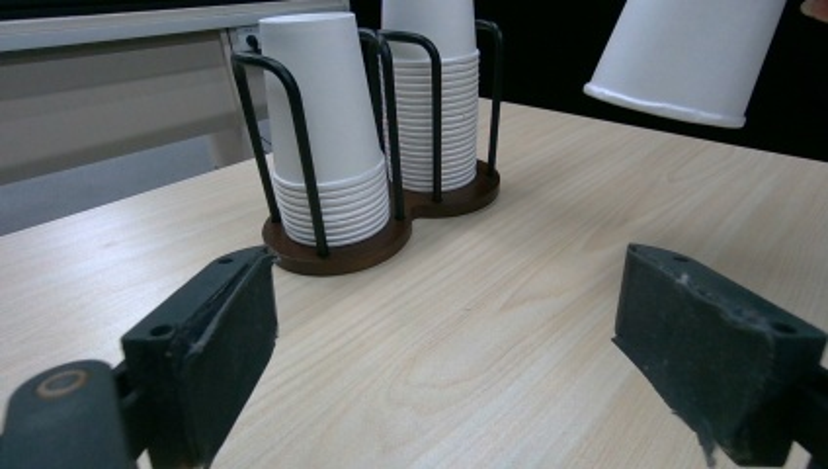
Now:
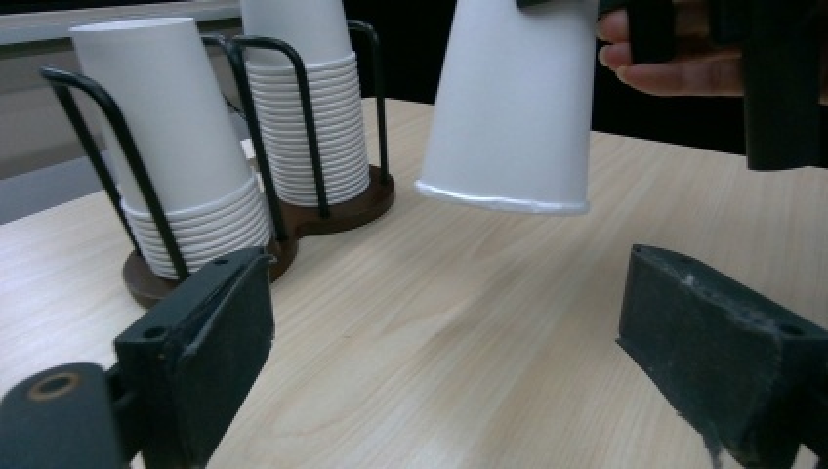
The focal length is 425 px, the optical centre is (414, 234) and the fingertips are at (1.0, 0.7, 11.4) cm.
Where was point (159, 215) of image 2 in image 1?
[311, 186]
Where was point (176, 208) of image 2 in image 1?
[326, 179]
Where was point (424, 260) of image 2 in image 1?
[535, 248]
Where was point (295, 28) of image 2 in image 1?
[429, 26]
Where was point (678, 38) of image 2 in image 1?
out of view
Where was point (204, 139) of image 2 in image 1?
[353, 121]
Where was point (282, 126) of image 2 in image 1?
[410, 115]
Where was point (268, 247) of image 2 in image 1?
[388, 224]
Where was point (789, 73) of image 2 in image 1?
out of view
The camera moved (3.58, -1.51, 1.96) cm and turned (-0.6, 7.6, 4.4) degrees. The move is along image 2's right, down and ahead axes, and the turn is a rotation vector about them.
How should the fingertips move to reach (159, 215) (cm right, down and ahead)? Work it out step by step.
Same point in image 1: (311, 186)
Lens distortion: small
Corrected for the turn = (311, 186) rotated by (0.6, -7.6, -4.4) degrees = (245, 190)
Parallax in x = 245 - 159 = 86 px
Pixels from centre = 245 - 414 = -169 px
Depth = (focal length · move right - pixels from centre · move ahead) / parallax = (425 · 3.58 - (-169) · 1.96) / 86 = (1521.5 - (-331.24)) / 86 = 1852.74 / 86 = 21.5 cm
Right of the camera = (x - centre x) · depth / focal length = (159 - 414) · 21.5 / 425 = -12.9 cm
Down from the camera = (y - centre y) · depth / focal length = (215 - 234) · 21.5 / 425 = -1.0 cm
Offset = (right, down, depth) - fingertips = (-12.9, -1.0, 21.5) - (1.0, 0.7, 11.4) = (-13.9, -1.7, 10.1) cm
If I closed now, would that point be between the fingertips? no
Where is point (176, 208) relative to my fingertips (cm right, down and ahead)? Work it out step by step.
Same point in image 1: (326, 179)
Lens distortion: small
Corrected for the turn = (326, 179) rotated by (0.6, -7.6, -4.4) degrees = (261, 182)
Parallax in x = 261 - 176 = 85 px
Pixels from centre = 261 - 414 = -153 px
Depth = (focal length · move right - pixels from centre · move ahead) / parallax = (425 · 3.58 - (-153) · 1.96) / 85 = (1521.5 - (-299.88)) / 85 = 1821.38 / 85 = 21.4 cm
Right of the camera = (x - centre x) · depth / focal length = (176 - 414) · 21.4 / 425 = -12.0 cm
Down from the camera = (y - centre y) · depth / focal length = (208 - 234) · 21.4 / 425 = -1.3 cm
Offset = (right, down, depth) - fingertips = (-12.0, -1.3, 21.4) - (1.0, 0.7, 11.4) = (-13.0, -2.0, 10.0) cm
If I closed now, would that point be between the fingertips? no
